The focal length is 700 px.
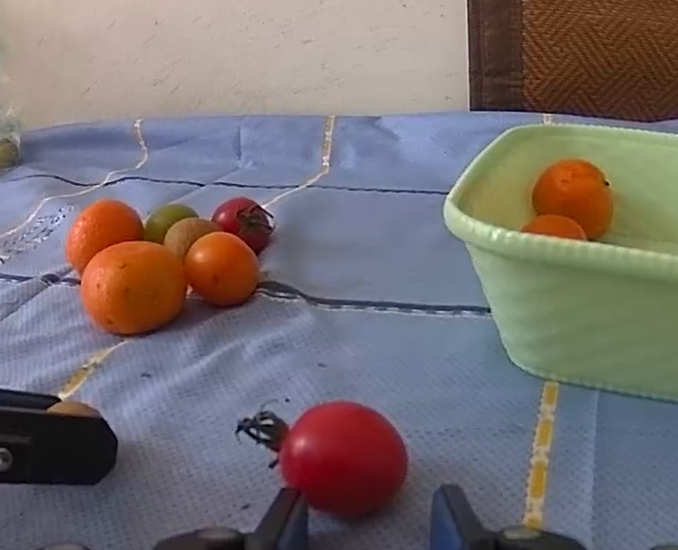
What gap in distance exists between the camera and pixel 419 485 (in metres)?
0.176

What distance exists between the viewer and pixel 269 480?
0.598ft

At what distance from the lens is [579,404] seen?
201mm

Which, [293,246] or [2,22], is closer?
[293,246]

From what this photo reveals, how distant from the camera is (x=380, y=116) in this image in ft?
1.631

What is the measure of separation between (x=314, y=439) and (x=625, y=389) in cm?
10.4

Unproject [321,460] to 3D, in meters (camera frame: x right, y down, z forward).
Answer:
(-0.004, 0.042, 0.157)

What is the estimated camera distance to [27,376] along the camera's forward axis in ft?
0.777

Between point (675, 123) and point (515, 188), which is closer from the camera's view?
point (515, 188)

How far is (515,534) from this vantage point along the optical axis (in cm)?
10.1

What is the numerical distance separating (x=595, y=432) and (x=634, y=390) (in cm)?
2.4

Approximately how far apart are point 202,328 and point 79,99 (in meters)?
0.402

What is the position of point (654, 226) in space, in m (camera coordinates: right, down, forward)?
(0.152, -0.026, 0.314)

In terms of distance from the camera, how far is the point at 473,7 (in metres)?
0.438

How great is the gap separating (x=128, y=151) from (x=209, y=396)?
0.371 meters

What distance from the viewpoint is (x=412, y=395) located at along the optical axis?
0.213m

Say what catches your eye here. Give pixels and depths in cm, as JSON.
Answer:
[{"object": "red tomato", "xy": [343, 457], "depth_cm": 15.7}]

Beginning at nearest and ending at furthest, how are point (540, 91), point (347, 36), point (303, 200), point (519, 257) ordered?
1. point (519, 257)
2. point (303, 200)
3. point (540, 91)
4. point (347, 36)
